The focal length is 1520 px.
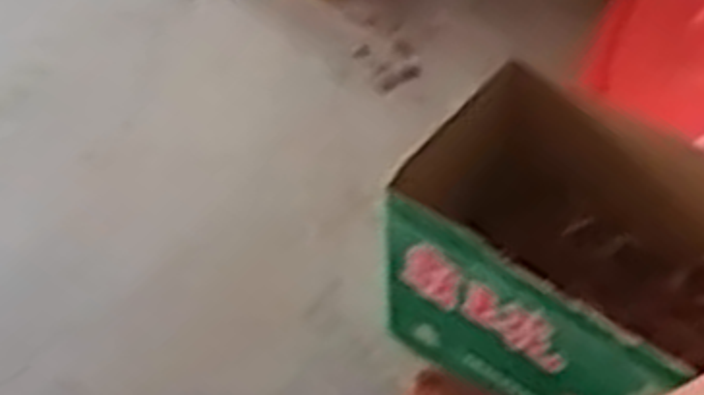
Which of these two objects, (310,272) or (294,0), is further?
(294,0)

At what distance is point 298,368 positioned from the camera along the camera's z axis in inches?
48.52

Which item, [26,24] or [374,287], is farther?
[26,24]

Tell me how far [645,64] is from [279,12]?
1.305 feet

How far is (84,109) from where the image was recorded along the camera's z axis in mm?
1442

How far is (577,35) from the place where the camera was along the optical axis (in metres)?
1.42

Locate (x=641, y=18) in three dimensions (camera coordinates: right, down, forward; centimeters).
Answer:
(24.0, -14.9, 127.7)

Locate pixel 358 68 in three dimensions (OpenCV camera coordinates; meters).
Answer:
(0.006, -0.120, 1.414)

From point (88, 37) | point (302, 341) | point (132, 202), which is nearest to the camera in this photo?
point (302, 341)

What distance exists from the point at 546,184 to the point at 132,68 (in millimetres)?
480

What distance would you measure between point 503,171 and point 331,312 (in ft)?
0.61

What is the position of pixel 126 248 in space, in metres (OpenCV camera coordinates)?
(-0.194, 0.044, 1.307)

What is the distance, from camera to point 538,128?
114.6 centimetres

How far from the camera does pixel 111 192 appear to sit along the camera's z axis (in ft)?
4.50

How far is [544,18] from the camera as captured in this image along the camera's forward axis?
1.45 m

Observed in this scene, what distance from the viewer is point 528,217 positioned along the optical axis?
3.901ft

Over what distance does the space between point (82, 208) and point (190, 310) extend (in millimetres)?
170

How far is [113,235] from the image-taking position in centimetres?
132.7

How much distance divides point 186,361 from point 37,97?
355mm

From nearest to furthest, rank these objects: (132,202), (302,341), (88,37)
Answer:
(302,341), (132,202), (88,37)

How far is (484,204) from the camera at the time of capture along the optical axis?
1.19m

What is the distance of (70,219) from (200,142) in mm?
140

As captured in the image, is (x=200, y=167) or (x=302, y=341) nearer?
(x=302, y=341)
